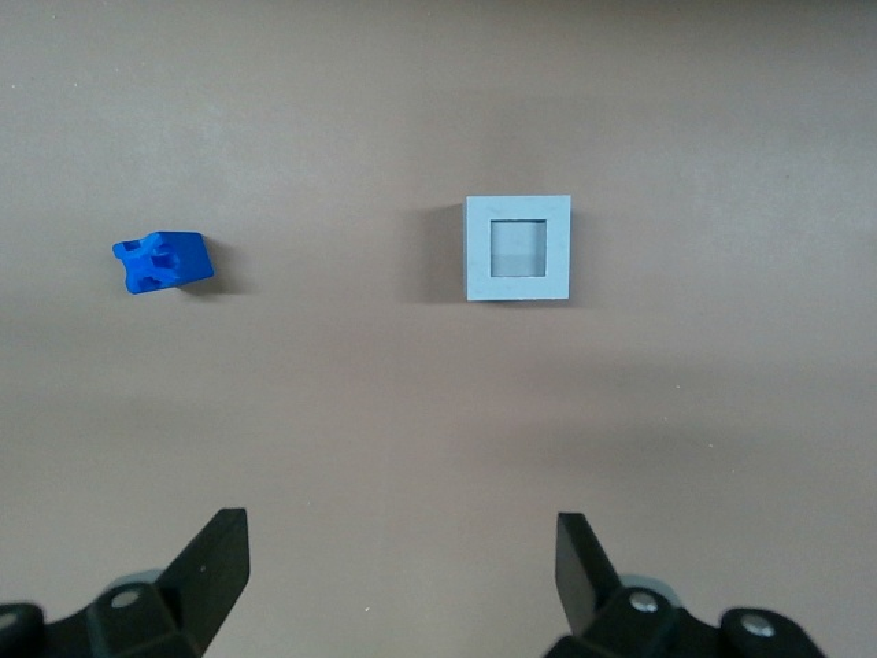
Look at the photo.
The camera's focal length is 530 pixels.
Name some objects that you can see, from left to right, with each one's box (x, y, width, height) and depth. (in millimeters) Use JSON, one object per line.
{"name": "blue plastic block", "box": [112, 232, 102, 63], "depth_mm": 456}
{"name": "blue plastic block", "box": [465, 196, 106, 104], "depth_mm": 476}

